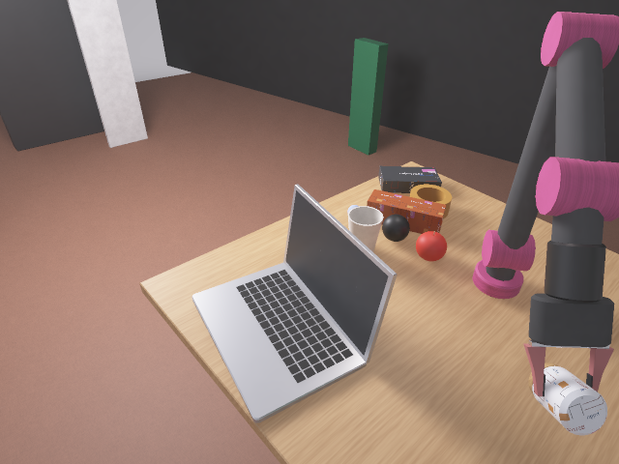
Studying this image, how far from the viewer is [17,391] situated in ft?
5.744

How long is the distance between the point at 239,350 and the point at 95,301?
167.7 centimetres

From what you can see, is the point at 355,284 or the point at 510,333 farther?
the point at 510,333

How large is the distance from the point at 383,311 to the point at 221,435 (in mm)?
1191

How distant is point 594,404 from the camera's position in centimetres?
50.7

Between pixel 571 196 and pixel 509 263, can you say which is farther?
pixel 509 263

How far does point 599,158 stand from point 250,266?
2.246 feet

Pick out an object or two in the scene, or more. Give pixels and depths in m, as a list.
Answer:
- box (406, 178): 1.215 m
- laptop (300, 313): 0.825 m
- ball (396, 227): 0.990 m

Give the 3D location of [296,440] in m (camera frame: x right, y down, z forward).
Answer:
(-0.019, 0.309, 0.635)

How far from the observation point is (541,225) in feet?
3.593

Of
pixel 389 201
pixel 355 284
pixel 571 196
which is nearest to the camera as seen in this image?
pixel 571 196

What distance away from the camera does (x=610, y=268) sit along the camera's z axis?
37.60 inches

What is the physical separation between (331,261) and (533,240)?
409 millimetres

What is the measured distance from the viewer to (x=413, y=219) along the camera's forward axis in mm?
1047

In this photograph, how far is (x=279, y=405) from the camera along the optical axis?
0.668 metres

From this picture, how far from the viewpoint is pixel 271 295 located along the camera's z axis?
86.4cm

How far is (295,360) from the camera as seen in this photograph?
0.737m

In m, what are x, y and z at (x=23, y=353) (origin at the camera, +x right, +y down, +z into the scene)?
(-1.214, 0.518, 1.899)
